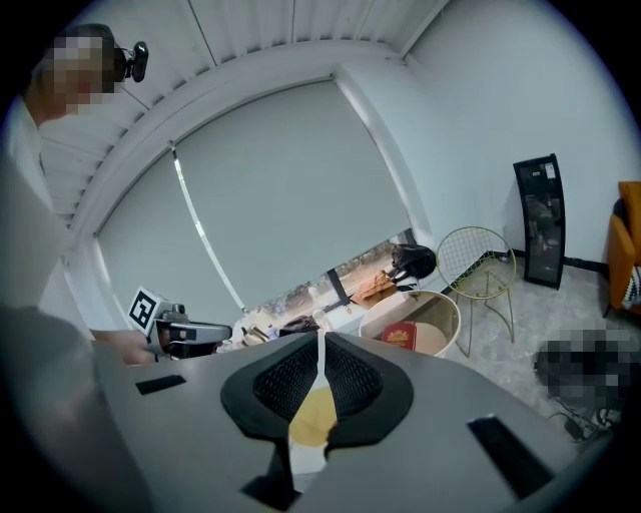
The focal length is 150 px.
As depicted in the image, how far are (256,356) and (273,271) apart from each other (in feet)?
3.88

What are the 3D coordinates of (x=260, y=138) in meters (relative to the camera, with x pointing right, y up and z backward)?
(-0.487, 1.033, -1.055)

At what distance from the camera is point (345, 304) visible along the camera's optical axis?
4.471ft

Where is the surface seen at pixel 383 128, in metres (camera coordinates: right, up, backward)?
(0.588, 1.169, -1.047)

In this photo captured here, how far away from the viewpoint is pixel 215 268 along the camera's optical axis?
113.4cm

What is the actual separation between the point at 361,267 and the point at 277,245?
3.012 ft

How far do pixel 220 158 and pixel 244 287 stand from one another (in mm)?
1131

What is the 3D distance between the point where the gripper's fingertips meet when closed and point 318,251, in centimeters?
113.7

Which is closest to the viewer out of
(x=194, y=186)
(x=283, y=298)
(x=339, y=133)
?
(x=194, y=186)

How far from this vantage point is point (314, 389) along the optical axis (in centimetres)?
85.0

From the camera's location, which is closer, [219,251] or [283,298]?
[219,251]

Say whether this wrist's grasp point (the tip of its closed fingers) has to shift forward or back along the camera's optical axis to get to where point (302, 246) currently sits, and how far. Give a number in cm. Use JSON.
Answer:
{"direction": "forward", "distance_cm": 110.9}

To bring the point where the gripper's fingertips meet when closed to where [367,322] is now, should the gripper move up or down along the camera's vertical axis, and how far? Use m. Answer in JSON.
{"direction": "down", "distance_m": 0.387}

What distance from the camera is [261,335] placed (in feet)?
4.02

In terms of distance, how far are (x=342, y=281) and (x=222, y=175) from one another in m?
1.50

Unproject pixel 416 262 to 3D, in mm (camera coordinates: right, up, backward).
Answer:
(822, -26, -1131)

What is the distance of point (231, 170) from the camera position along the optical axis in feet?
3.48

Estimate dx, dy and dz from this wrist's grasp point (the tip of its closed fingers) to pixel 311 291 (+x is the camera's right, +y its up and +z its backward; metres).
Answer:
(-0.058, -0.323, -1.633)

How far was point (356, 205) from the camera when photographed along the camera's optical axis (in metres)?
1.23

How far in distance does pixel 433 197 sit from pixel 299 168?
1204 millimetres

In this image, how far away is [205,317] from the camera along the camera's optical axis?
1.17 metres

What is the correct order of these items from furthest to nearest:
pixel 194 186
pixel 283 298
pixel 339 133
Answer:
1. pixel 283 298
2. pixel 339 133
3. pixel 194 186

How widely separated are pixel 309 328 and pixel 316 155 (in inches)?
53.95

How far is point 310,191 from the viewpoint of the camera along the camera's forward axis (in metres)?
1.17

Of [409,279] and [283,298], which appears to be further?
[283,298]

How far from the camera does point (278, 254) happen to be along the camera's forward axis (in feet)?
3.92
